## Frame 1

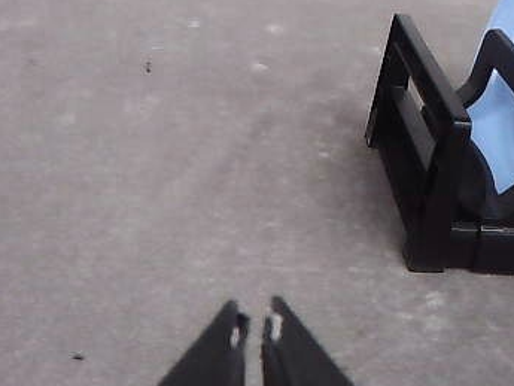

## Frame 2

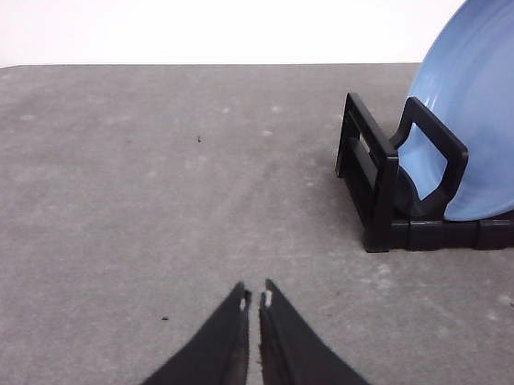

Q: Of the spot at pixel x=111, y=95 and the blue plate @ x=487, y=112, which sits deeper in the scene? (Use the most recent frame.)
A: the spot at pixel x=111, y=95
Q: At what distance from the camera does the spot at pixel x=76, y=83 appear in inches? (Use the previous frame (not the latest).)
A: 17.1 inches
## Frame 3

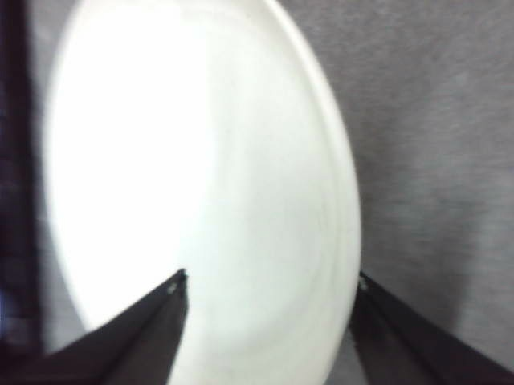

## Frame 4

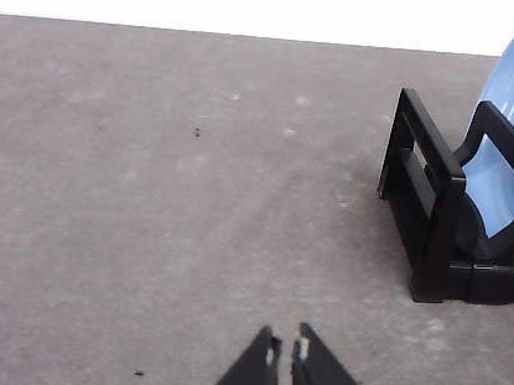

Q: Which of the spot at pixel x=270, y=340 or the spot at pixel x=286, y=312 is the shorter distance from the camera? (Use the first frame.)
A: the spot at pixel x=270, y=340
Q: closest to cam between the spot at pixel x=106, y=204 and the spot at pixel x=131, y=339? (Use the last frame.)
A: the spot at pixel x=131, y=339
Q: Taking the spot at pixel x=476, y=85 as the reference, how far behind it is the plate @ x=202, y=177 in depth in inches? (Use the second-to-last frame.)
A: 2.6 inches
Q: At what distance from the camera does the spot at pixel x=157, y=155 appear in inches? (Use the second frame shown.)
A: 17.1 inches
